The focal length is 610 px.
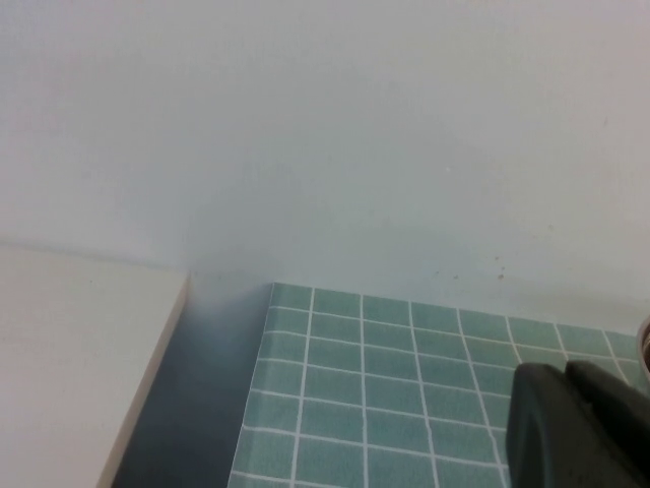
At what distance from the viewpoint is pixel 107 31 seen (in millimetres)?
535

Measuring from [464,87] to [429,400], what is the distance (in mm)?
270

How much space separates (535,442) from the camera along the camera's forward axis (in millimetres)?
94

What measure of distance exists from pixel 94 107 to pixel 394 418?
38.7cm

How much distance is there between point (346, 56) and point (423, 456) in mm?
332

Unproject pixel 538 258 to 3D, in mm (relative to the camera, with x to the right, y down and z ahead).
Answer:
(213, 6, 605)

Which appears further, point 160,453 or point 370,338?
point 160,453

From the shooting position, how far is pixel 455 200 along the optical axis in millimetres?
584

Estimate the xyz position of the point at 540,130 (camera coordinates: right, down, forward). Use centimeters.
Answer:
(19.4, -10.7, 54.5)

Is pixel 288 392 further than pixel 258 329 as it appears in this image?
No

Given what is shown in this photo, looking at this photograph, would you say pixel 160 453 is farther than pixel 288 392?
Yes

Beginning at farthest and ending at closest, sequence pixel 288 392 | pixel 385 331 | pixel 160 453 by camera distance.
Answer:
pixel 160 453
pixel 385 331
pixel 288 392

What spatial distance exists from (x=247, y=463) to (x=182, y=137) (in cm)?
30.4

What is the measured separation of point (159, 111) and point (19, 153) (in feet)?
0.498

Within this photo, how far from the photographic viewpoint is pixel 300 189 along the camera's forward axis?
595mm

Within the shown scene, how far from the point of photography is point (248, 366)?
678 mm

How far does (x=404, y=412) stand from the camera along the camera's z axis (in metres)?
0.505

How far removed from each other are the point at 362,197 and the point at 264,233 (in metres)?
0.107

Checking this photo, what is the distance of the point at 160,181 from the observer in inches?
23.79

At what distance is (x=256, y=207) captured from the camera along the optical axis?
2.000ft

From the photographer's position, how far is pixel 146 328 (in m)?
0.575

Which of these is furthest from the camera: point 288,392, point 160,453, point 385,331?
point 160,453

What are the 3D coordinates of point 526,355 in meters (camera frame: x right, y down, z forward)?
(0.201, 0.101, 0.603)
